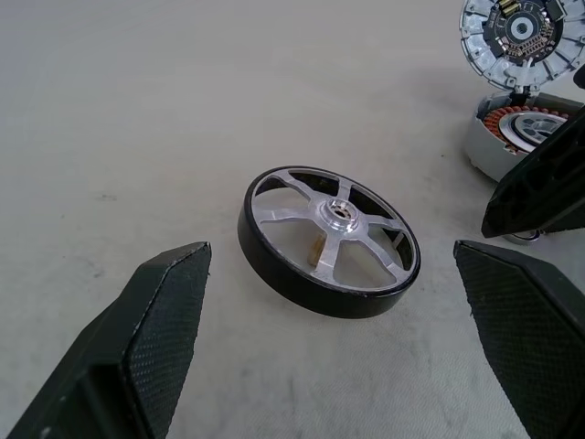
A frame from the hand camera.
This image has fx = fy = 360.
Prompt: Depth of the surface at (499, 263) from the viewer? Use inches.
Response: That's 3.1 in.

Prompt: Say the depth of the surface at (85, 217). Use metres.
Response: The surface at (85, 217) sits about 0.143 m away.

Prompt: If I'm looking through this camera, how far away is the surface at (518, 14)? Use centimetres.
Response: The surface at (518, 14) sits about 18.6 cm away.

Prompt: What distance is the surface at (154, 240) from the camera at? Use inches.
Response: Depth: 5.4 in.

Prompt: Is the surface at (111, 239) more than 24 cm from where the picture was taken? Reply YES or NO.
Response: NO.

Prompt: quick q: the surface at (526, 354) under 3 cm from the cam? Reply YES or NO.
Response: NO.

